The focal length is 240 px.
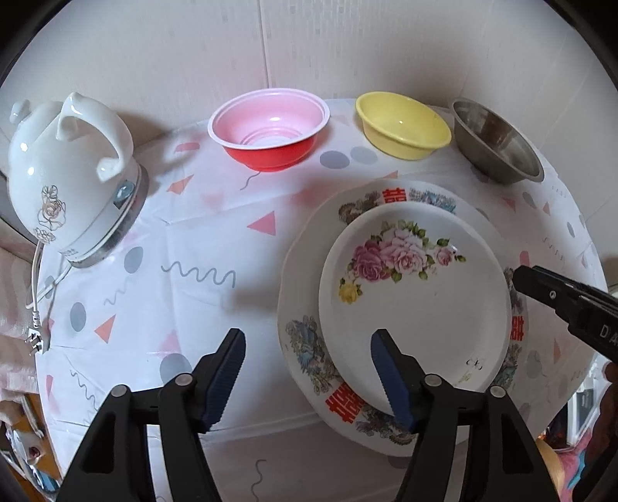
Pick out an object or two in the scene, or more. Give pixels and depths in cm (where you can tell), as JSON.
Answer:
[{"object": "white kettle", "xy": [66, 182]}, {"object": "patterned cloth", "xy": [201, 247], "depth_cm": 18.8}]

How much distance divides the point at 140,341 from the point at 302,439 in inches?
5.93

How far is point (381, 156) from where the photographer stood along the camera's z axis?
0.768 feet

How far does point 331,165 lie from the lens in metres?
0.226

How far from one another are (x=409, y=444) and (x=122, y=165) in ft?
0.950

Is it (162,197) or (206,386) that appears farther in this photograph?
(162,197)

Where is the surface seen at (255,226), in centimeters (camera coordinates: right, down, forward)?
(-4.4, -3.6, 19.7)

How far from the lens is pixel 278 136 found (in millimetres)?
245

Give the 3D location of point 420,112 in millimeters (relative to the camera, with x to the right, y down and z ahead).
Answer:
(146, -202, 231)

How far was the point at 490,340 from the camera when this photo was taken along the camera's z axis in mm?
135

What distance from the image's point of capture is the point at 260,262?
0.600 ft

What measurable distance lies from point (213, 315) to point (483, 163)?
34.3 cm

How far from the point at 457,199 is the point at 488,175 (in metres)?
0.145

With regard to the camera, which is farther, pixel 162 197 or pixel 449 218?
pixel 162 197

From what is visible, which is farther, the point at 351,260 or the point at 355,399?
the point at 351,260

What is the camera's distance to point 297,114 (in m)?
0.222

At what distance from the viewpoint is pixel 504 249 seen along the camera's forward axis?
0.498 ft

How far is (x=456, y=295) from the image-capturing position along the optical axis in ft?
0.533
